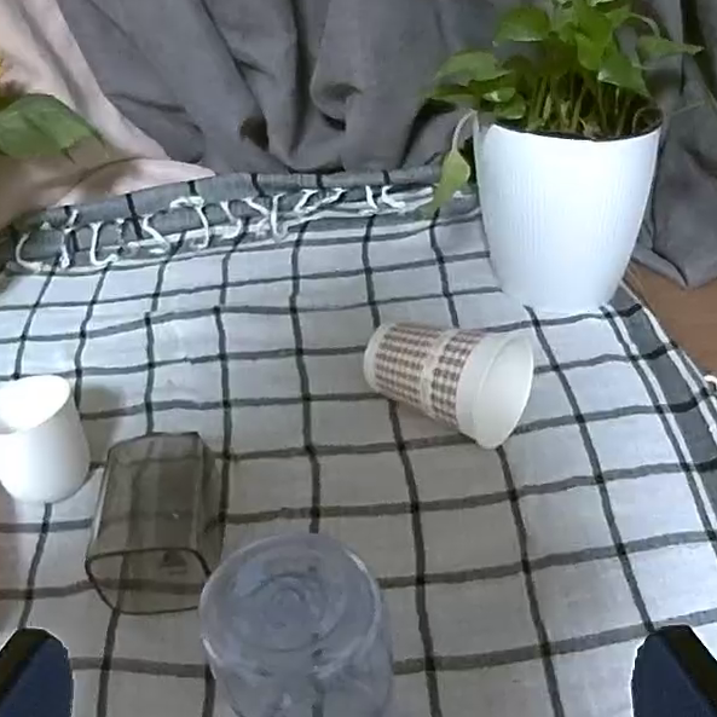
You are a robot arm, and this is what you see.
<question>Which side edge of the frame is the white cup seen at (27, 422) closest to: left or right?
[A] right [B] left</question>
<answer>B</answer>
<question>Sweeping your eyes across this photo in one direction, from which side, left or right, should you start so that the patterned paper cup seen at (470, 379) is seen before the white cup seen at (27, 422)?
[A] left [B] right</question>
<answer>B</answer>
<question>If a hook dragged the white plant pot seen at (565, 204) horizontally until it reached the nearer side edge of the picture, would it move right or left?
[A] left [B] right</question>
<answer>B</answer>
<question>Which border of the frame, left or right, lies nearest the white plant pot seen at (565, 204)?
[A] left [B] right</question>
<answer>B</answer>
